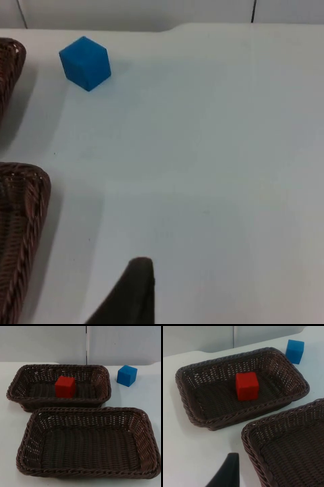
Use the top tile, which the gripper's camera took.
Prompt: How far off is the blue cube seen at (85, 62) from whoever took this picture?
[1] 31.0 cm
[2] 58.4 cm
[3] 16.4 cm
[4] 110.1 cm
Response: [2]

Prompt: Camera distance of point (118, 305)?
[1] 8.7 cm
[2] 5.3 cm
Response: [1]

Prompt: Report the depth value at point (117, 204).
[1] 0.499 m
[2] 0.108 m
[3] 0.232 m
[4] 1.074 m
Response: [1]

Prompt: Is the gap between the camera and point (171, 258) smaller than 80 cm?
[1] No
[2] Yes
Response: [2]

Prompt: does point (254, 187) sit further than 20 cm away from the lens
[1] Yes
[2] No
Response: [1]

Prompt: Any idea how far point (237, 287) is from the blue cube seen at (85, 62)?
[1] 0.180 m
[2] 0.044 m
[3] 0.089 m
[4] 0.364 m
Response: [4]

